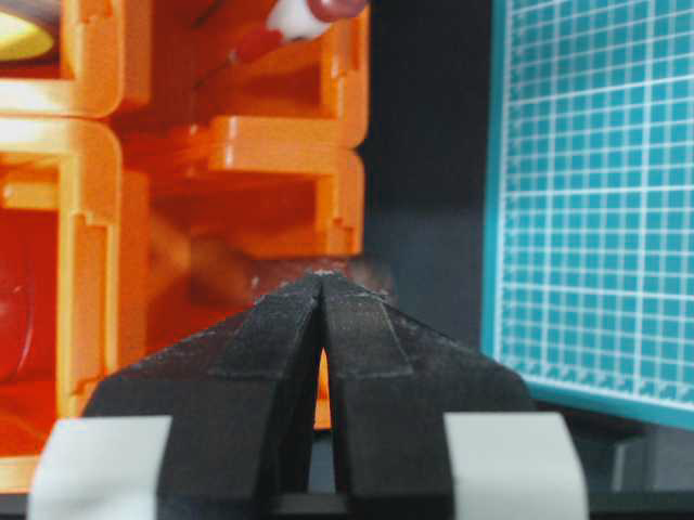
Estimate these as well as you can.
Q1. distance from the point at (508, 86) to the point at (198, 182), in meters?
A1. That's roughly 0.184m.

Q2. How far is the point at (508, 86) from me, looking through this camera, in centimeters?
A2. It's roughly 38.1cm from the lens.

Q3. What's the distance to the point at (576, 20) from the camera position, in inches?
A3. About 13.7in.

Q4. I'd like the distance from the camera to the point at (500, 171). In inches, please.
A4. That's 15.2in.

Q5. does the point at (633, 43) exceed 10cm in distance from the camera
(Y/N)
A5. Y

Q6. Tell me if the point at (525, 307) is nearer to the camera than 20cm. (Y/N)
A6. N

